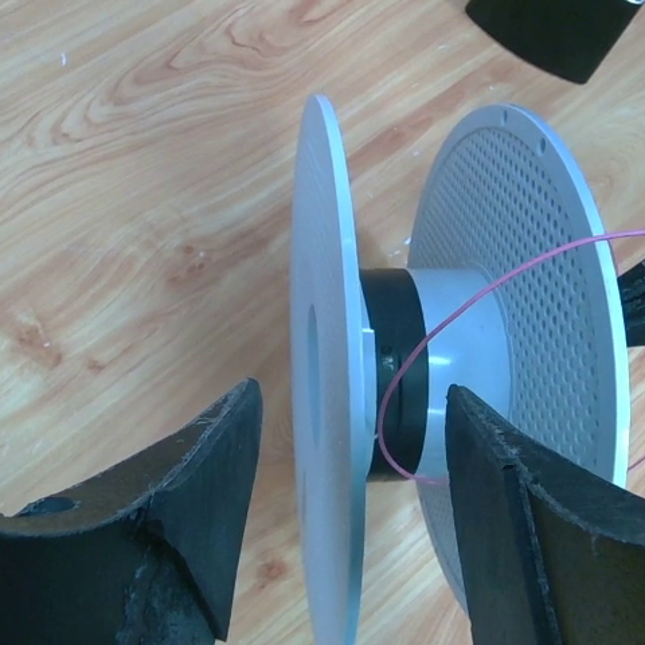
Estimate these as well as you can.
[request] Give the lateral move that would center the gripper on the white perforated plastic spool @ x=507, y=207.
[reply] Looks like 4.8 cm right.
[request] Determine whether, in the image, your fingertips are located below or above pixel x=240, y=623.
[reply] The fingertips appear above pixel x=240, y=623 in the image.
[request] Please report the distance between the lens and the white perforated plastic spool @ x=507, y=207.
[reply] Looks like 17.9 cm.
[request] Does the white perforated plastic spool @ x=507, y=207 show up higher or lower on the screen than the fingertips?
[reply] The white perforated plastic spool @ x=507, y=207 is higher in the picture.
